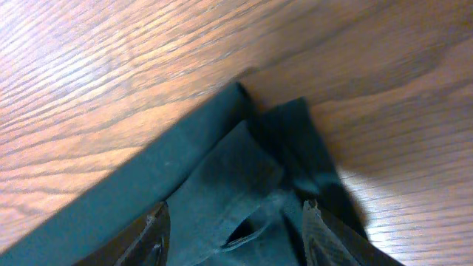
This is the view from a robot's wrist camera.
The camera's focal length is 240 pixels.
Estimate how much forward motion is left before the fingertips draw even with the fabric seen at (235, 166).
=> about 4.7 centimeters
